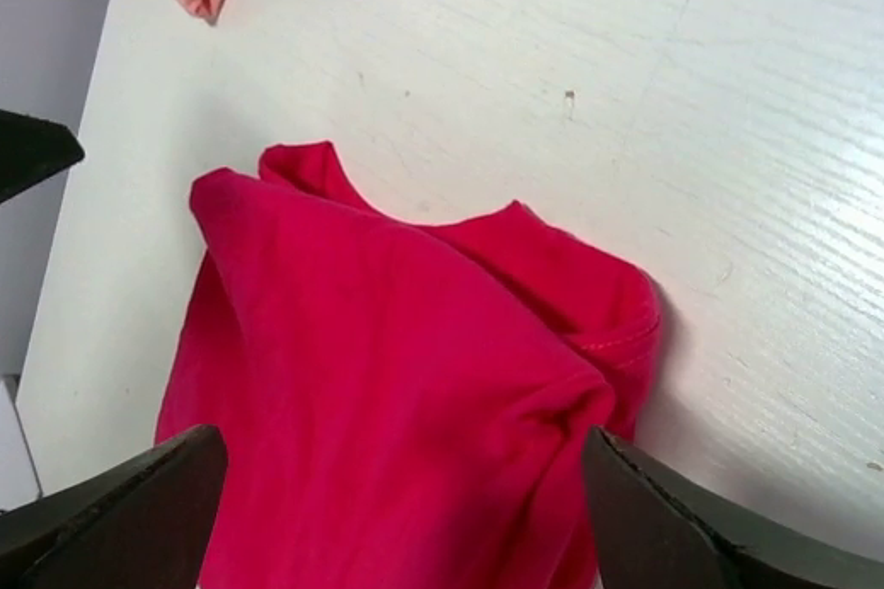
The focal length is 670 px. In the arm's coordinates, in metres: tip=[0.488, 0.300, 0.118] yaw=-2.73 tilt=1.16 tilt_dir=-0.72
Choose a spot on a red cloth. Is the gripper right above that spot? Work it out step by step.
Red cloth: at (402, 380)
Spot straight below the gripper: (556, 438)
Gap right in the picture ≈ -0.061 m
Gap up in the picture ≈ 0.019 m
Picture right, in the arm's axes = (cos(yaw), sin(yaw)) = (cos(-2.73), sin(-2.73)) = (-0.916, -0.400)
Picture up, in the arm's axes = (-sin(yaw), cos(yaw)) = (0.400, -0.916)
Move = gap right * picture right + gap up * picture up = -0.061 * (-0.916, -0.400) + 0.019 * (0.400, -0.916) = (0.063, 0.007) m
New position = tip + move = (0.488, 0.300) + (0.063, 0.007) = (0.551, 0.307) m
Distance to move = sqrt(0.063^2 + 0.007^2) = 0.063 m
Lined up (within 0.02 m)? 0.063 >= 0.02, so no
